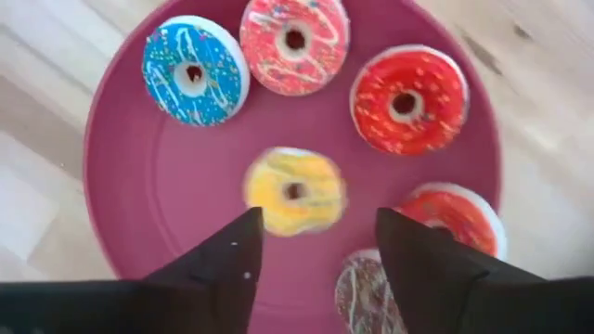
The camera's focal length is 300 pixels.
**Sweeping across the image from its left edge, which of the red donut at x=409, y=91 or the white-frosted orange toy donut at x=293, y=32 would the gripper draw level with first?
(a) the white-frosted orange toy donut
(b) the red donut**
a

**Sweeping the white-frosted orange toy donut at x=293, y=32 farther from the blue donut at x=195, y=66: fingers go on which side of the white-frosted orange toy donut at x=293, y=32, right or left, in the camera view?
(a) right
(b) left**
b

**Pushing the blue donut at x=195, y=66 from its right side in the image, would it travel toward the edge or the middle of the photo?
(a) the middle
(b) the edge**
b

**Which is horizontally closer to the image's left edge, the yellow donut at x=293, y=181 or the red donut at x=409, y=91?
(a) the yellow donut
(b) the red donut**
a

